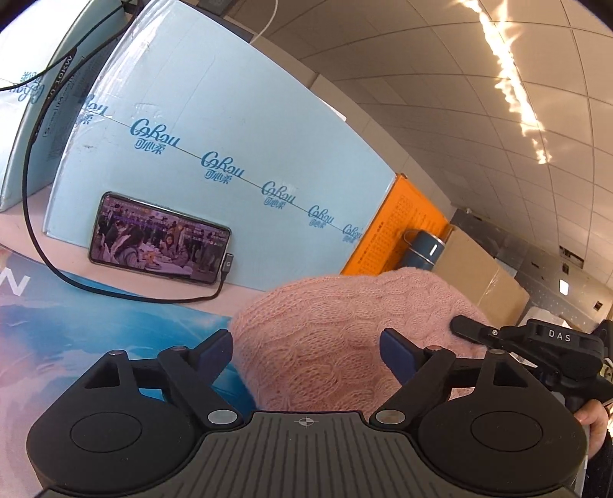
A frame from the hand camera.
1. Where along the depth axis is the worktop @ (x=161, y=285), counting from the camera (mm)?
280 mm
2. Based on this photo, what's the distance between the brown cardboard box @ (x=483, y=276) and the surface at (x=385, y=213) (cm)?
33.2 cm
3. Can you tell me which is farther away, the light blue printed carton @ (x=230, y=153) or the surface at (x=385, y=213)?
the surface at (x=385, y=213)
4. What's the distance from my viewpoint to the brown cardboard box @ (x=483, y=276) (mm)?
613 mm
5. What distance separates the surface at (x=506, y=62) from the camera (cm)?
135.4 cm
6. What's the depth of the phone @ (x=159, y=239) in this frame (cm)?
27.7 cm
